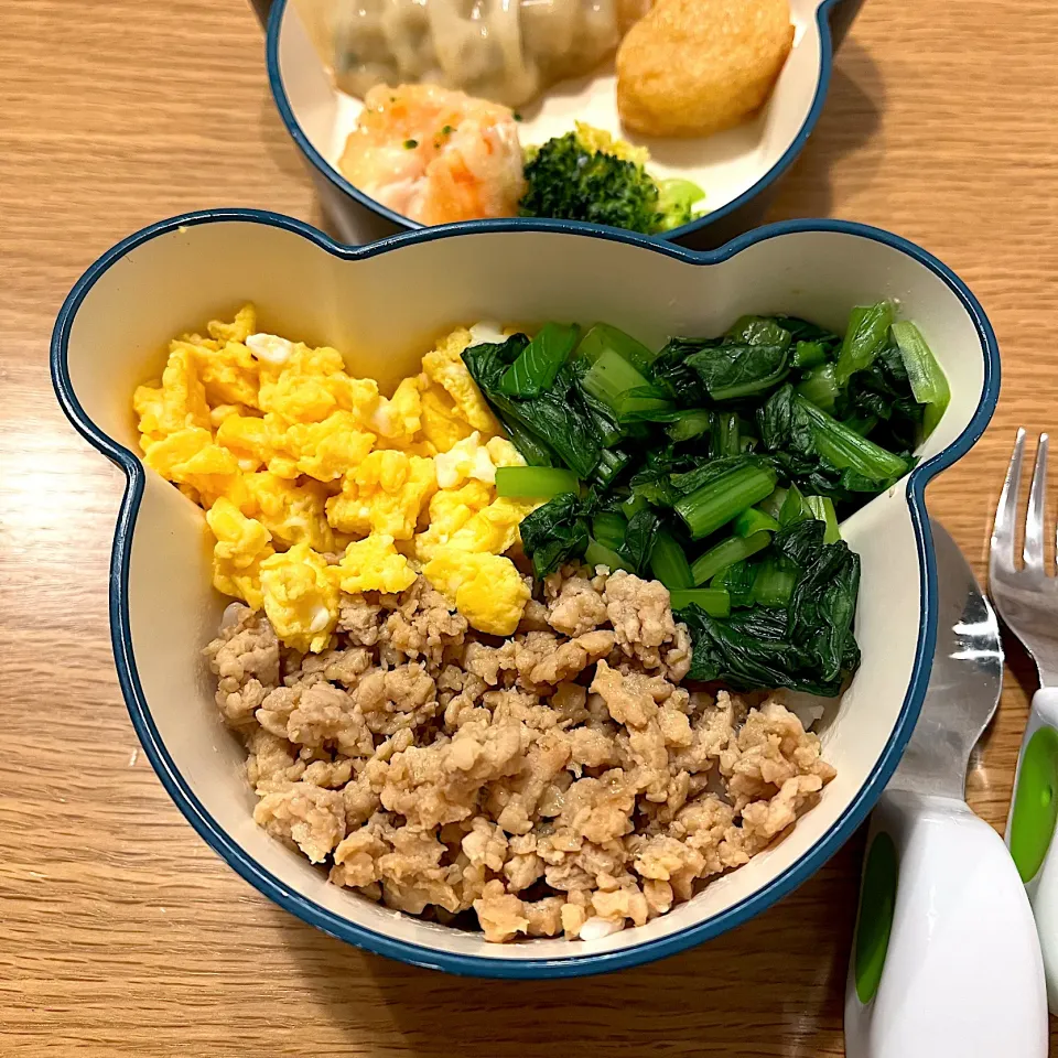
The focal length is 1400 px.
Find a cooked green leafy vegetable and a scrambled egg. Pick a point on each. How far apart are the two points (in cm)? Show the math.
Cooked green leafy vegetable: pixel (719, 473), depth ≈ 20.0 cm
Scrambled egg: pixel (334, 477), depth ≈ 20.5 cm
Difference across the image ≈ 5.6 cm
Depth difference = 20.5 − 20.0 = 0.5 cm
Distance = √(difference across the image² + depth difference²) = √(5.6² + 0.5²) = 5.6 cm
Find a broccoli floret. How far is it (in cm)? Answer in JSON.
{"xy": [601, 186], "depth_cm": 23.5}
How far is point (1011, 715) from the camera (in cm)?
21.5
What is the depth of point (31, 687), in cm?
22.0
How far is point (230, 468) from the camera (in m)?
0.200
